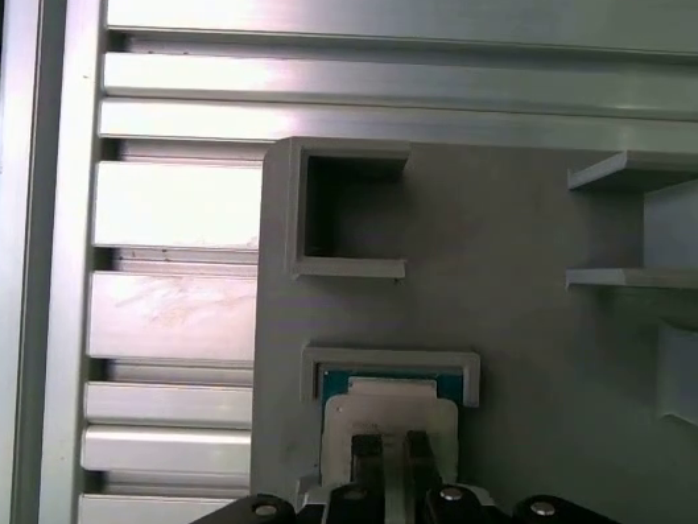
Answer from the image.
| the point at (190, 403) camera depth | 19 centimeters |
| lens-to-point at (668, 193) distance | 17 centimeters |
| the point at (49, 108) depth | 19 centimeters |
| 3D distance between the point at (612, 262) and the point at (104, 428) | 19 centimeters |
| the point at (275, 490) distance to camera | 18 centimeters |
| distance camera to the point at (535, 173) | 18 centimeters |
